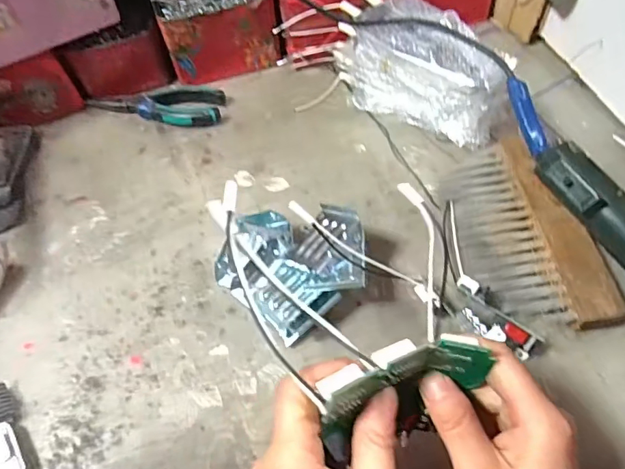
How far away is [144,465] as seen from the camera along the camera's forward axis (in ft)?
1.11

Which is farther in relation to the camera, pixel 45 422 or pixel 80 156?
pixel 80 156

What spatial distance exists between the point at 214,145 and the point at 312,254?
20.5 cm

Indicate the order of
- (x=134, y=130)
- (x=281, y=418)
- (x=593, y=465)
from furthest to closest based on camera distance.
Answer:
(x=134, y=130) → (x=593, y=465) → (x=281, y=418)

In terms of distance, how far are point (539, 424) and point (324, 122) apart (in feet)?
1.24

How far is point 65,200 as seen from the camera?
1.595 ft

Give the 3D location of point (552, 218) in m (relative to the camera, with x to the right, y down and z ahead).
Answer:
(0.203, -0.014, 0.394)

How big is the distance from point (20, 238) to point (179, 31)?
0.27 meters

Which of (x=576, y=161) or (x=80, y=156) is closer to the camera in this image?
(x=576, y=161)

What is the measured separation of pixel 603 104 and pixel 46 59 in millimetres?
589

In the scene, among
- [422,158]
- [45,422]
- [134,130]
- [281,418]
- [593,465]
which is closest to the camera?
[281,418]

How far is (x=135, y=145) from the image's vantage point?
52.4 cm

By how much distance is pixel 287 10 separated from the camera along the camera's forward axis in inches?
20.71

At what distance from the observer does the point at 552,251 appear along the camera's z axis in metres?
0.38

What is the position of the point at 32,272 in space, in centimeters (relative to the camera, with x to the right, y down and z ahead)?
(-25.8, 3.5, 44.5)

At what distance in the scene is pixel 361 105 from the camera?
1.720 ft

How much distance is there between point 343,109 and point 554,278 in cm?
28.4

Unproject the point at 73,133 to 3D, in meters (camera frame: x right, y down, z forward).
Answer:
(-0.268, -0.113, 0.543)

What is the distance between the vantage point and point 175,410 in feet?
1.18

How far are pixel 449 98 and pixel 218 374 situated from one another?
319mm

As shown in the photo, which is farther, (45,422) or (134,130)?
(134,130)

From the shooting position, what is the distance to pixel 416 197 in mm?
313

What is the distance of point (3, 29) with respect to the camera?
0.46m
